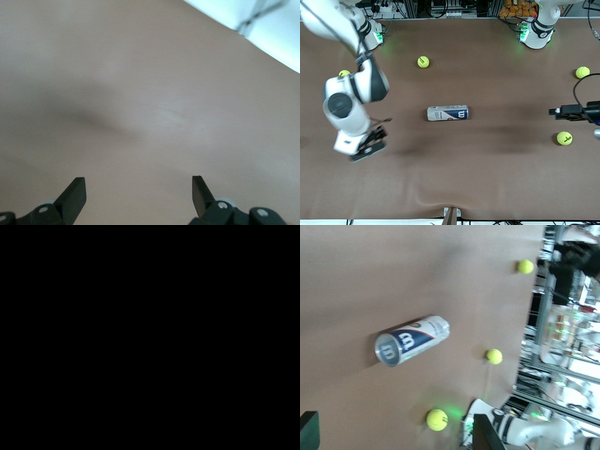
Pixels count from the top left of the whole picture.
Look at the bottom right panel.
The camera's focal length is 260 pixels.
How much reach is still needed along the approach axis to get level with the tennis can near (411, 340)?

43.2 cm

